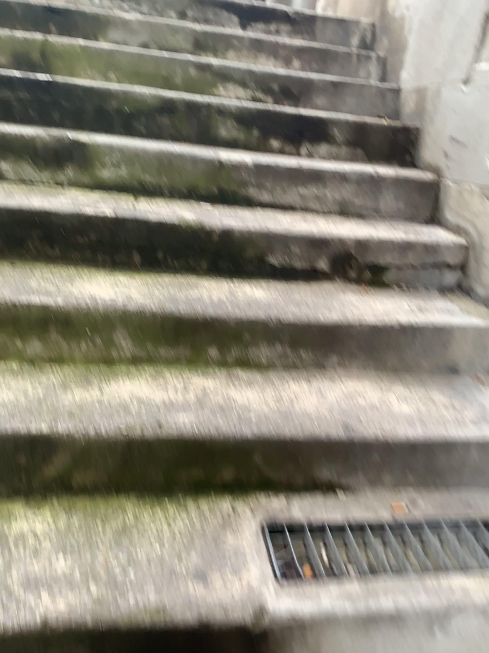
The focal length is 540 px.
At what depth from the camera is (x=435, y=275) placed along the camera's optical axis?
173 cm

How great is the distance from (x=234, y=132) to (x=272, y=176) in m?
0.29

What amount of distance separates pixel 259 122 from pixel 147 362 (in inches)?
47.1

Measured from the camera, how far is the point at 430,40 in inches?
84.2

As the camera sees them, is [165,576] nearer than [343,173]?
Yes

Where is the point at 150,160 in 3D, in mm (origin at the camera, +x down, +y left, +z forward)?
(-531, 313, 1812)

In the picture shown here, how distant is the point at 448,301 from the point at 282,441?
779 mm

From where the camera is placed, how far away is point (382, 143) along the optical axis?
7.11 feet

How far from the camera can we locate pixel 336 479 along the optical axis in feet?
3.90

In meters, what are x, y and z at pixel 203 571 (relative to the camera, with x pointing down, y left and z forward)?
(0.45, 0.07, 0.96)

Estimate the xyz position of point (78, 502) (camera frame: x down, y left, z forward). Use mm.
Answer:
(366, 330, 1082)

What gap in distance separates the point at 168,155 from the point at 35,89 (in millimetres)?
589

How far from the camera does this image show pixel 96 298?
1.32 m

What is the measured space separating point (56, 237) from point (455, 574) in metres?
1.27

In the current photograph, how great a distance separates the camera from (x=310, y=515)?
113 centimetres

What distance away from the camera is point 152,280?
1.48m

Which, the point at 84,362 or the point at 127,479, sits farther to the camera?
the point at 84,362

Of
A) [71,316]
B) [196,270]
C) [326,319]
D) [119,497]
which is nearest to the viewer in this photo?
[119,497]

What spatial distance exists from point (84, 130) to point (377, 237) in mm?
1073

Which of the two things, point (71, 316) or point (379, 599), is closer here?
point (379, 599)

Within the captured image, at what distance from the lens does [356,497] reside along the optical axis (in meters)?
1.19

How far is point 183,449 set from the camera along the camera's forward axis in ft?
3.67

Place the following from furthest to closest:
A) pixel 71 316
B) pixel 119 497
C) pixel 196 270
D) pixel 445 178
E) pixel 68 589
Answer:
pixel 445 178 > pixel 196 270 > pixel 71 316 > pixel 119 497 > pixel 68 589
